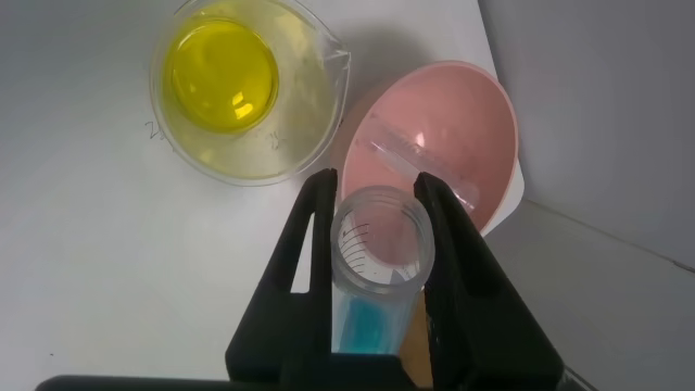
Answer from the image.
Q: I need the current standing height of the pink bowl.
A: 0.073 m
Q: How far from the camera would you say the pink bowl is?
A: 0.277 m
